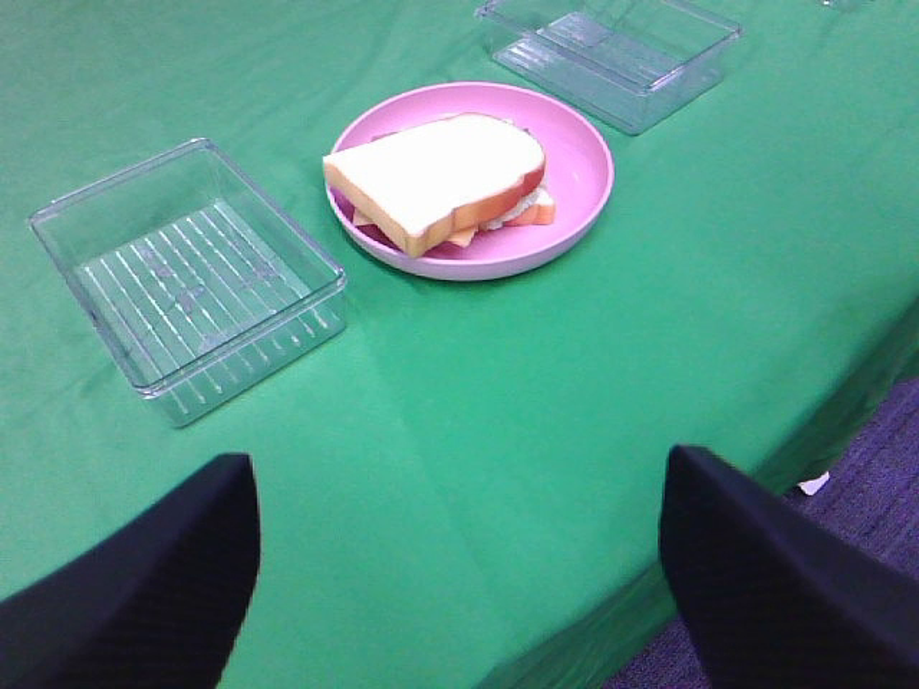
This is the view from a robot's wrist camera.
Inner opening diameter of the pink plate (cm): 19.5
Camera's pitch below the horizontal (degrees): 52
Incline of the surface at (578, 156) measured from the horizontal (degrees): 36
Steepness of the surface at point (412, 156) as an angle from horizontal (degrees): 6
